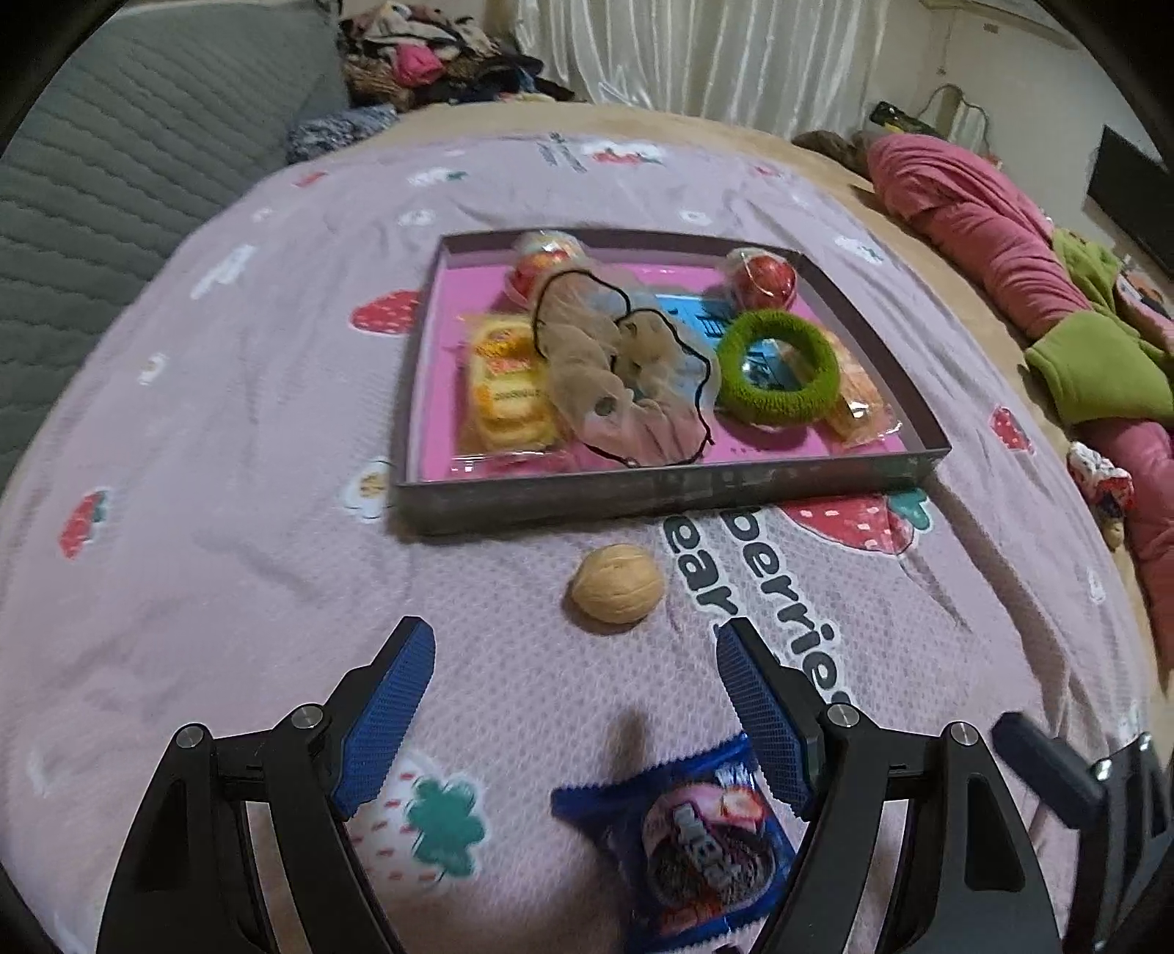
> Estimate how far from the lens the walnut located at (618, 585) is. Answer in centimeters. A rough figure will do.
It's roughly 17 centimeters from the lens.
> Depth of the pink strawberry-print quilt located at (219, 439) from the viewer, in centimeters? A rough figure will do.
Around 20 centimeters.
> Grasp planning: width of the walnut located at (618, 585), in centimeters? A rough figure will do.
Probably around 3 centimeters.
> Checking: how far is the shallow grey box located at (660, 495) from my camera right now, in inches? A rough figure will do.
8 inches.
